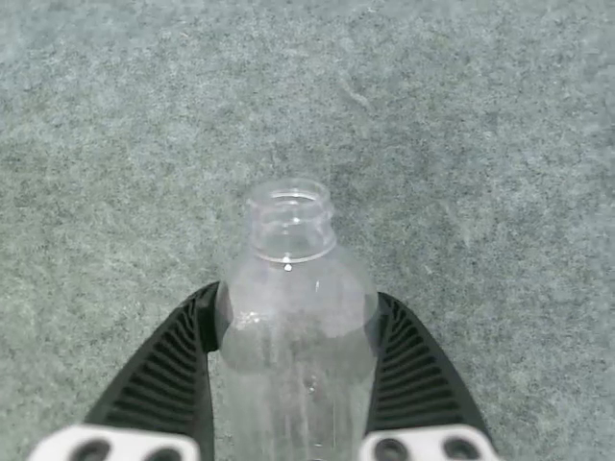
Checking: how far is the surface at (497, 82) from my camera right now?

276 mm.

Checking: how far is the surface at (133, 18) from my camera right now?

283 mm.

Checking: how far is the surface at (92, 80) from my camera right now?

272 mm.

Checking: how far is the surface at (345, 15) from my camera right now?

285 mm.

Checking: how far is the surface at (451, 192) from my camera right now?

258 mm.

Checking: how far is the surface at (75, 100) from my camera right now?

269 mm.

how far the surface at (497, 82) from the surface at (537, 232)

approx 99 mm

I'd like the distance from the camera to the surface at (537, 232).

I'd estimate 255 mm.

